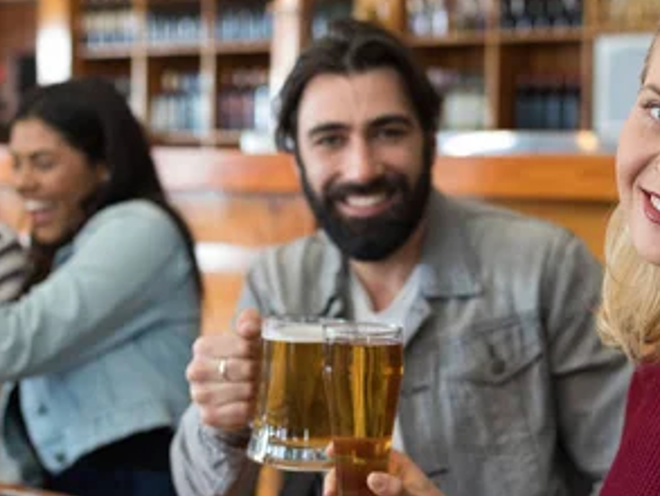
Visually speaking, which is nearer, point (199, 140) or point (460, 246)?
point (460, 246)

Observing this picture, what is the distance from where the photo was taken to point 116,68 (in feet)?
23.9

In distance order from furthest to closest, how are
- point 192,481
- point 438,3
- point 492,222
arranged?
point 438,3 > point 492,222 > point 192,481

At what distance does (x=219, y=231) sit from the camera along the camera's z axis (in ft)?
10.3

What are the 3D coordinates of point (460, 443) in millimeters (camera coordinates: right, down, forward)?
(182, 272, 1586)

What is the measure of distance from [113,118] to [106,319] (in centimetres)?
42

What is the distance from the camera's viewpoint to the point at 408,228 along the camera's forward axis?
1678 mm

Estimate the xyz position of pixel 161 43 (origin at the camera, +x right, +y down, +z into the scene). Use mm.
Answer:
(-983, -1188, 6845)

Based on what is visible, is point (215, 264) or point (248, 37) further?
point (248, 37)

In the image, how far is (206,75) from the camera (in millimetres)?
6782

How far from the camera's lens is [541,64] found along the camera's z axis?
5.93 metres

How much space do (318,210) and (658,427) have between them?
81 cm

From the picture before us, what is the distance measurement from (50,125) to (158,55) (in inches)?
199

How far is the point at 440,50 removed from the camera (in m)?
6.16

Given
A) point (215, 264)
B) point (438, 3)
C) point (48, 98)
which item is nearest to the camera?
point (48, 98)

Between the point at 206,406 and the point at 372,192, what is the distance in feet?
1.59

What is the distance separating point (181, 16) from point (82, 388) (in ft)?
17.5

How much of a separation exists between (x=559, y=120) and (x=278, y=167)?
121 inches

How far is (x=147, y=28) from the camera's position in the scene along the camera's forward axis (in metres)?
6.95

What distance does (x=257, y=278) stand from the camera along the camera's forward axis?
1769 mm

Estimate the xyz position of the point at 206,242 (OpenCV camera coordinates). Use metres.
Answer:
(-0.34, -0.01, 3.19)

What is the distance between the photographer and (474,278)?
5.44ft
